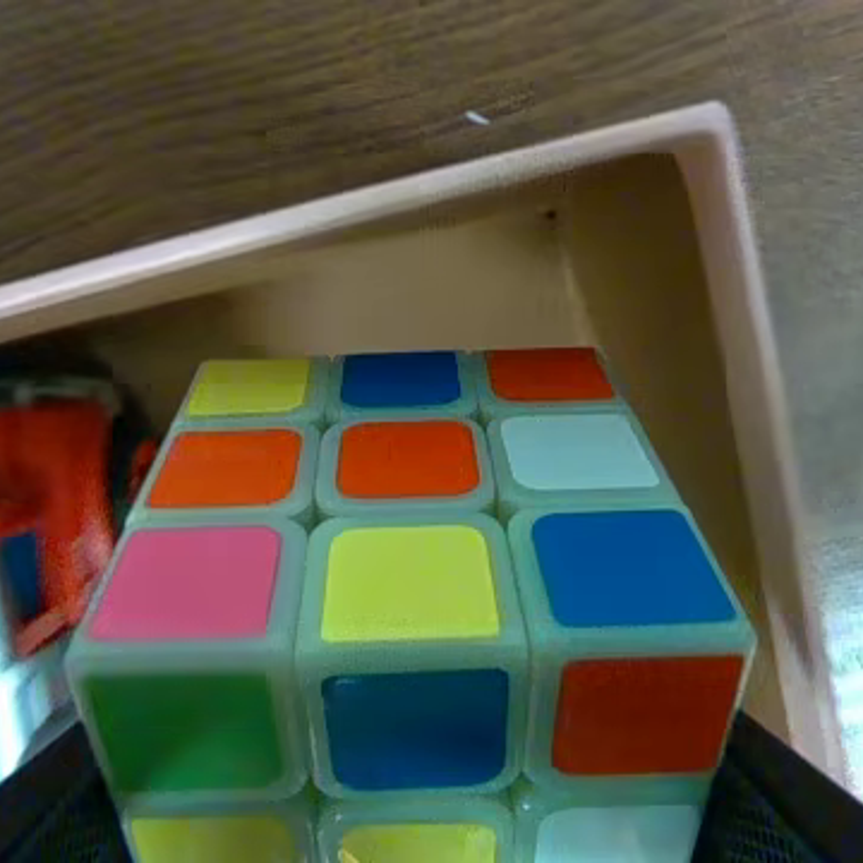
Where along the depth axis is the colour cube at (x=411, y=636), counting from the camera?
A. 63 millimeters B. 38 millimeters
A
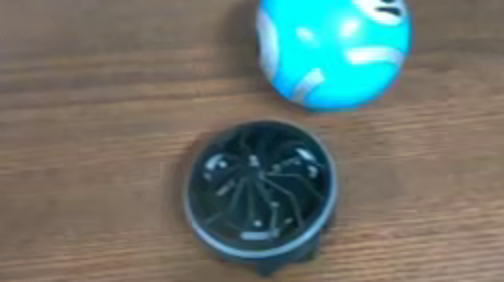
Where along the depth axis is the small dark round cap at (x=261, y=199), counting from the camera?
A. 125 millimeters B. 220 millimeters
B
